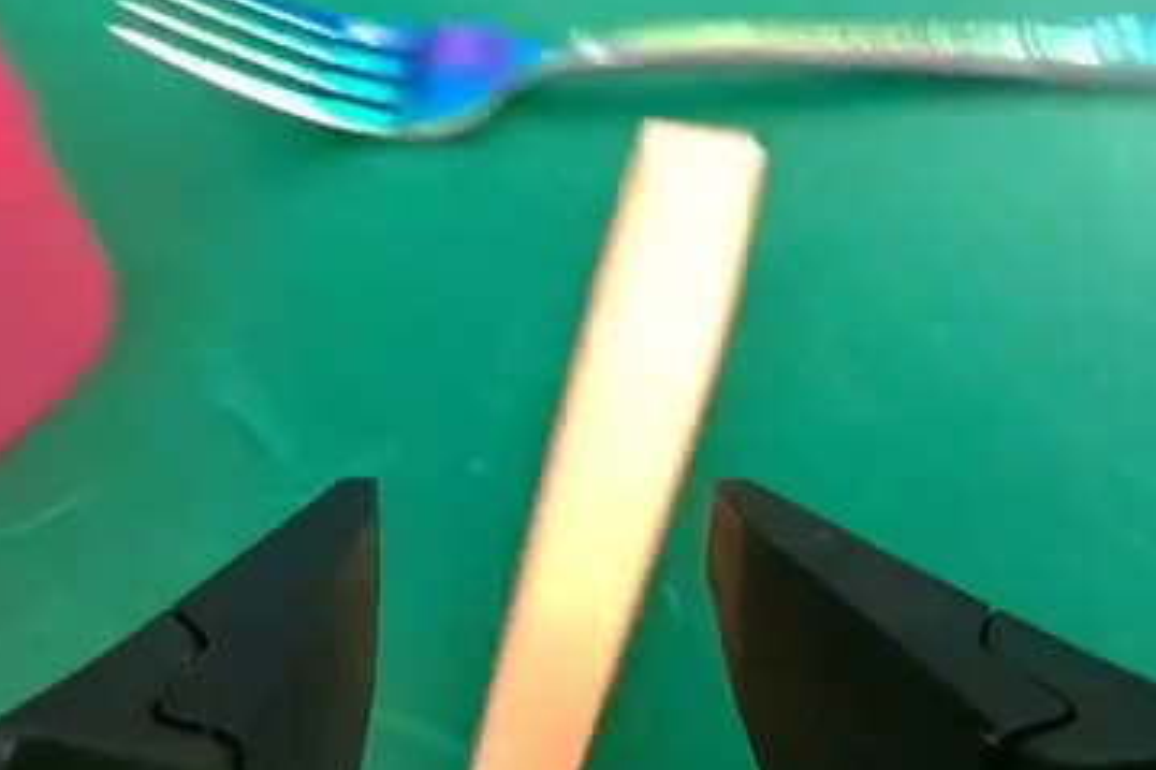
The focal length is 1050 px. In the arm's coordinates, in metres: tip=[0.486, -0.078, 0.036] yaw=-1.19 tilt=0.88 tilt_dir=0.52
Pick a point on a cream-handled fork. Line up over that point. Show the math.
Cream-handled fork: pixel (597, 481)
Where the gripper would land: (568, 606)
Error right in the picture ≈ 0.006 m
Error up in the picture ≈ 0.017 m
Picture right, in the arm's axes = (cos(yaw), sin(yaw)) = (cos(-1.19), sin(-1.19)) = (0.372, -0.928)
Picture up, in the arm's axes = (-sin(yaw), cos(yaw)) = (0.928, 0.372)
Move = error right · picture right + error up · picture up = 0.006 · (0.372, -0.928) + 0.017 · (0.928, 0.372) = (0.018, 0.001) m
Target = tip + move = (0.486, -0.078) + (0.018, 0.001) = (0.504, -0.077) m
Distance to move = √(0.018² + 0.001²) = 0.018 m
Lined up before the move (within 0.02 m)? 0.018 < 0.02, so yes
